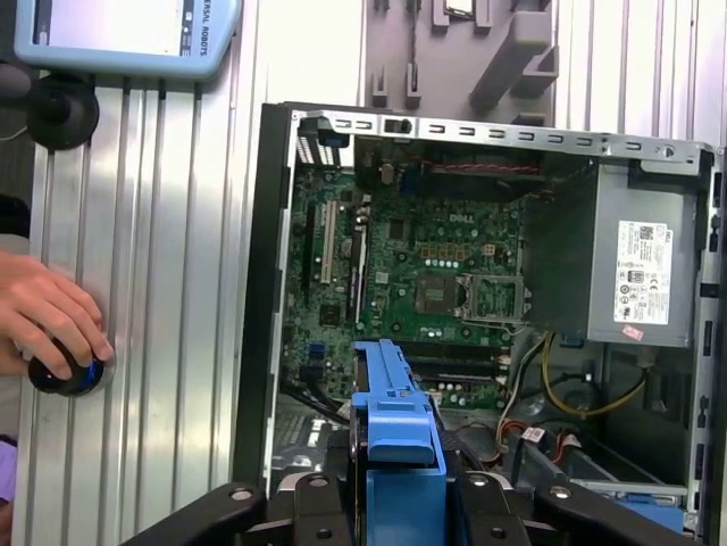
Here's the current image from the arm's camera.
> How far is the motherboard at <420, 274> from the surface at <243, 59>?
Estimated: 31.1 centimetres.
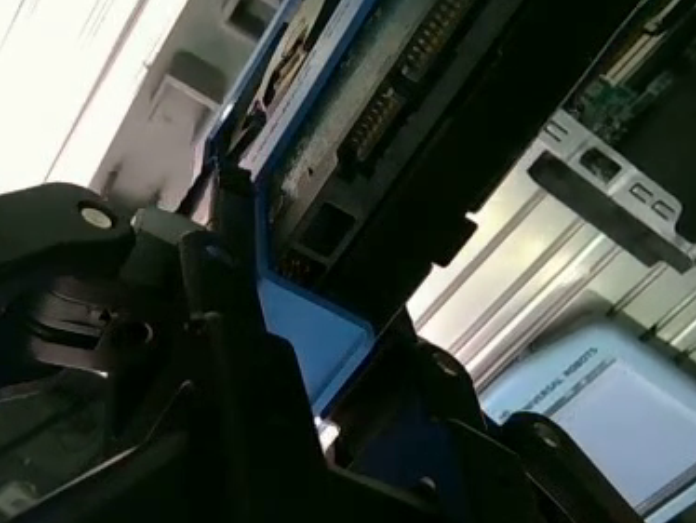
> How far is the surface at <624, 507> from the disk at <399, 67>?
Estimated: 7.5 centimetres.
